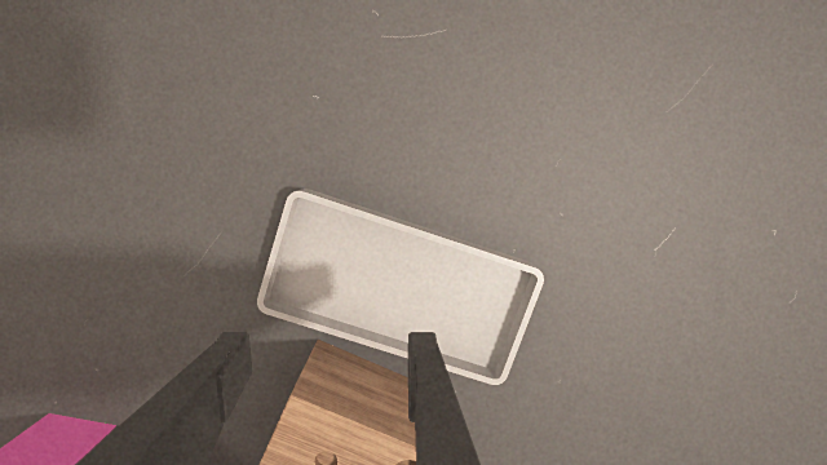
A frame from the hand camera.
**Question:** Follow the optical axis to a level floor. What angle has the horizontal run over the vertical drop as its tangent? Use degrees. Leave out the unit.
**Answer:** 9

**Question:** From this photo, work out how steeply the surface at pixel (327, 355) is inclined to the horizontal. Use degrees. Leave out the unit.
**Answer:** 90

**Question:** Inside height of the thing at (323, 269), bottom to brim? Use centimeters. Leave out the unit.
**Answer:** 1.3

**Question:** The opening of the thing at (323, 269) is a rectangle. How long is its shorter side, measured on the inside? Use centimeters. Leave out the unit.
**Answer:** 5.7

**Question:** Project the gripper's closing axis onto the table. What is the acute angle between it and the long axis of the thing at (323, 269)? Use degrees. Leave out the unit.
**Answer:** 18

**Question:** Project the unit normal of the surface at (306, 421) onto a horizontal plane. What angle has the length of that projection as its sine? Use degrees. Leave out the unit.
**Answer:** 0

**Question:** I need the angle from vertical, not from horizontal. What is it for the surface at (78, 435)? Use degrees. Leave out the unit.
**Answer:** 0

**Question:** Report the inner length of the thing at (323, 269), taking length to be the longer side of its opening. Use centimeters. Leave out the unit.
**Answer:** 12.2

